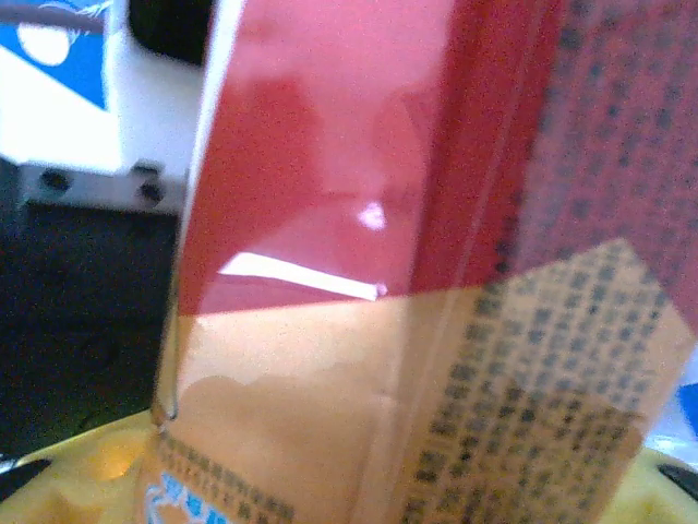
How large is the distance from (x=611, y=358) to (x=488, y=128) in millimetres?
32

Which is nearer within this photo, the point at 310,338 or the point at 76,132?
the point at 310,338

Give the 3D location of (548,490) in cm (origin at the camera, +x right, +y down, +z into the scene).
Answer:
(2.6, 2.9, 5.4)

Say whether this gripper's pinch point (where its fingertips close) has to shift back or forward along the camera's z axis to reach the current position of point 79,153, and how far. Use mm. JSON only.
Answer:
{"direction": "forward", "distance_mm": 360}

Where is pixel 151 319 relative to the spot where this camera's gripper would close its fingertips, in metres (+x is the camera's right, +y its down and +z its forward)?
(-0.045, -0.021, 0.002)

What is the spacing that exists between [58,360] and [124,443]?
0.03 m

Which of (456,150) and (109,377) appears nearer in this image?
(456,150)

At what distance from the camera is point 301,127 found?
50 millimetres

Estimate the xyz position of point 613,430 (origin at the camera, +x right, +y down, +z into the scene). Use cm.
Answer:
(3.4, 2.2, 5.5)

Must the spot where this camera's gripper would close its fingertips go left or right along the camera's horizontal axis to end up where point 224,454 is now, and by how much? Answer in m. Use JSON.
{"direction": "left", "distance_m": 0.017}

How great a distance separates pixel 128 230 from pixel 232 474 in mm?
63

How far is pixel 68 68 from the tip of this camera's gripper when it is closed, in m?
0.50

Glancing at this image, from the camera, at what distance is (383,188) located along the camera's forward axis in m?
0.05

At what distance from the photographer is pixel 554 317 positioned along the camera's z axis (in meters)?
0.05

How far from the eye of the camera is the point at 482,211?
0.156 feet

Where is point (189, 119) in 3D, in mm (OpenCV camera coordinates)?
(-41, -37, 111)

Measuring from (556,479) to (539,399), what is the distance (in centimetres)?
1.2

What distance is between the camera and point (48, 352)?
0.08 m

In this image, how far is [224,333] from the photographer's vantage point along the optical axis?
0.06 meters

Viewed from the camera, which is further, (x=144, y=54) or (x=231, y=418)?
(x=144, y=54)

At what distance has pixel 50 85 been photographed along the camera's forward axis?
0.43 meters

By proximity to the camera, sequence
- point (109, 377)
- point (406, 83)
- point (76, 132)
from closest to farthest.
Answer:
point (406, 83) < point (109, 377) < point (76, 132)

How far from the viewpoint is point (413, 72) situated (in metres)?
0.05

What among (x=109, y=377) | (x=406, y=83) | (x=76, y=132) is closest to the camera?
(x=406, y=83)

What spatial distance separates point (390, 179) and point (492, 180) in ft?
0.04

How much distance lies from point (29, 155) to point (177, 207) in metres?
0.45

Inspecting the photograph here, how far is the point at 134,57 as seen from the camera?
4.10 inches
